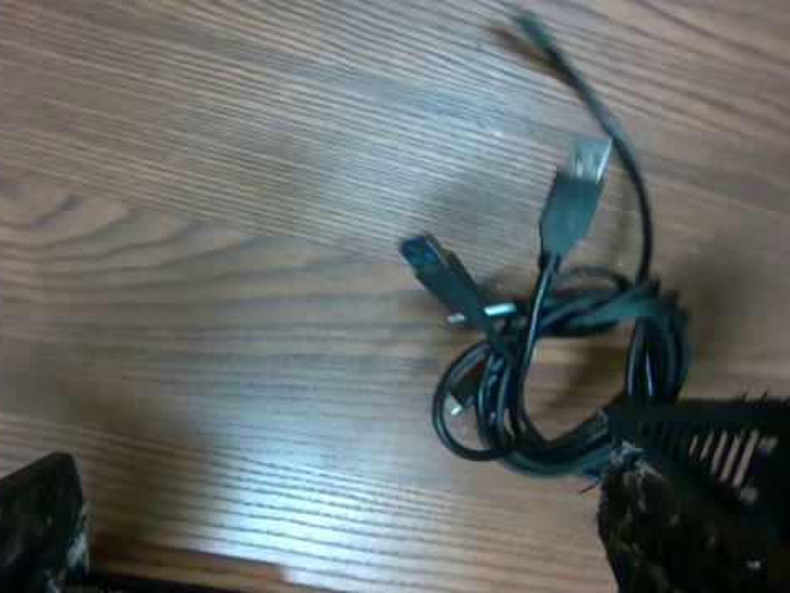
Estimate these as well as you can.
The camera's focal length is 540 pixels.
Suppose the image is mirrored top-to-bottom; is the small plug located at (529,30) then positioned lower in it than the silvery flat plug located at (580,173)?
Yes.
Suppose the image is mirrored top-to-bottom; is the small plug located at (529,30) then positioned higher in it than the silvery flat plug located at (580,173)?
No.
